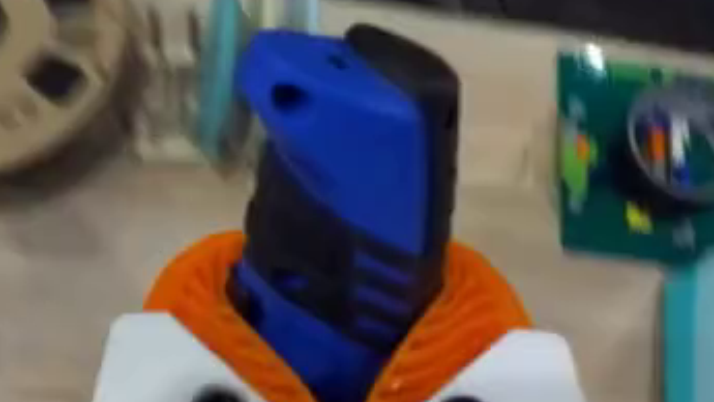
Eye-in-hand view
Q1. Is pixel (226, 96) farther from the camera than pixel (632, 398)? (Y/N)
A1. N

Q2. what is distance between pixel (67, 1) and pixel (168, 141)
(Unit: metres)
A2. Best guess: 0.110 m.

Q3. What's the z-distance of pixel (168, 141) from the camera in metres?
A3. Approximately 0.511 m.

